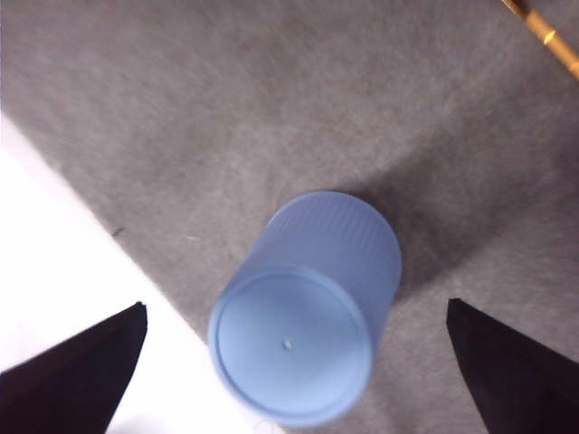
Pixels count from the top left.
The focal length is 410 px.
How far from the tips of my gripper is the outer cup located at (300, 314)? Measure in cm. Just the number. 0.5
